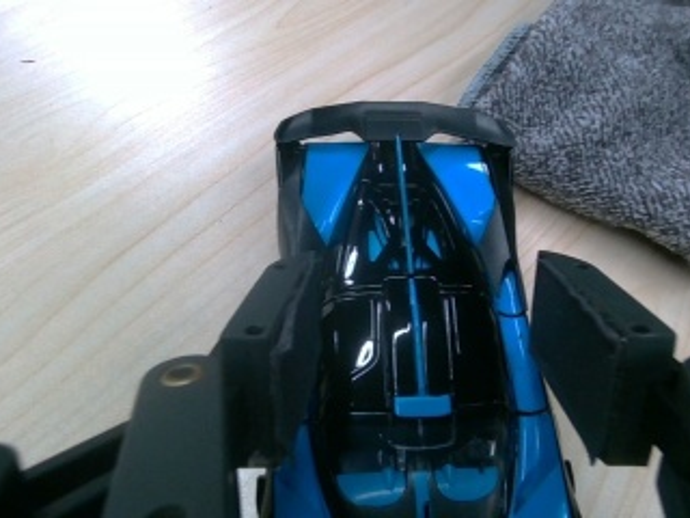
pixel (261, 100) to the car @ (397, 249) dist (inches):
4
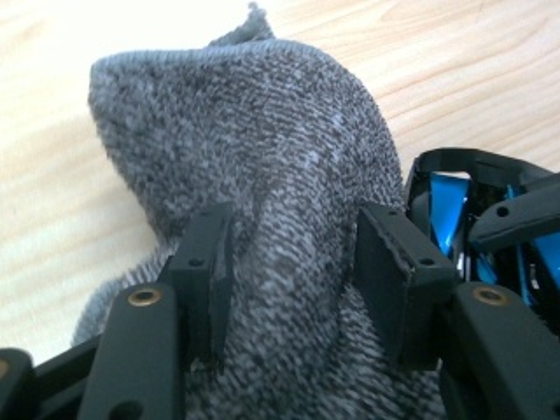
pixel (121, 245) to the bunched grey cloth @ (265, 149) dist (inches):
3
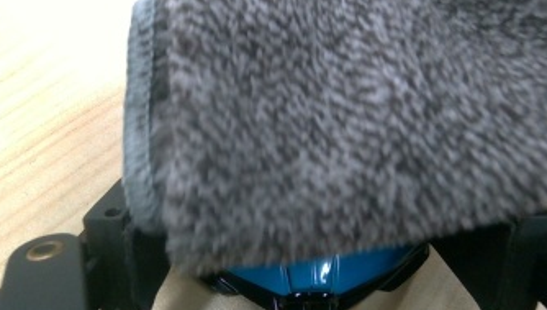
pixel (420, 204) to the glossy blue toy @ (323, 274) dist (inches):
1
